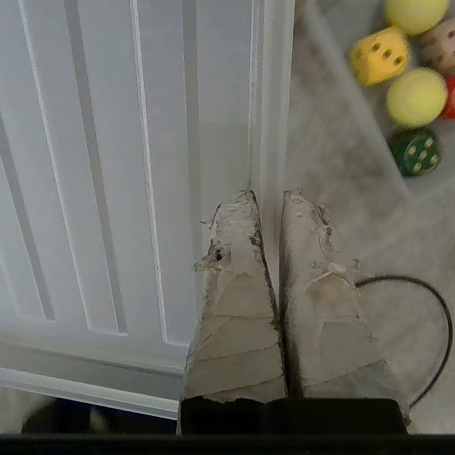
Give your best guess for how wide the green die @ (412,144) is. -> ~5.5 centimetres
Distance, the green die @ (412,144) to the tan die @ (451,43)? -> ~11.7 centimetres
Distance of the yellow die @ (378,55) from the lens? -> ~45.7 centimetres
